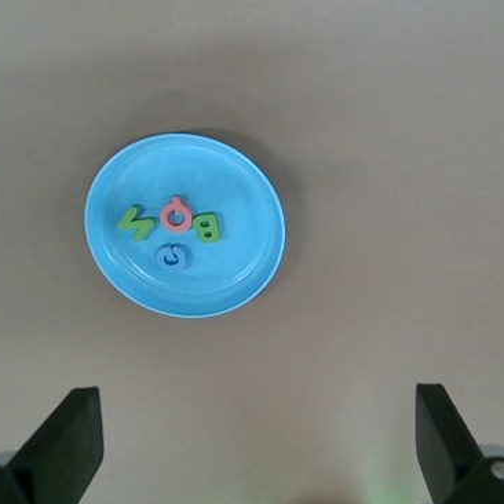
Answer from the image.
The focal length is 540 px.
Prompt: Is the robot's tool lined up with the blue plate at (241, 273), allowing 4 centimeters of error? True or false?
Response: False

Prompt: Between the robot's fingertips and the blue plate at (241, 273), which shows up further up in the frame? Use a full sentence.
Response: In the frame, the blue plate at (241, 273) appears further up.

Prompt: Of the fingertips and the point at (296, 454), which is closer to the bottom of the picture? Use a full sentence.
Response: The point at (296, 454) is nearer the bottom of the picture than the fingertips.

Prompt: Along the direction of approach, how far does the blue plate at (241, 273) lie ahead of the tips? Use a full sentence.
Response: Moving straight along its axis, the tool tip reaches the level of the blue plate at (241, 273) after 39.2 centimeters.

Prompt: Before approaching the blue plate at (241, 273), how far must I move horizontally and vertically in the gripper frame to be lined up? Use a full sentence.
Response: The gripper should go 4.0 centimeters to the left and 6.2 centimeters down.

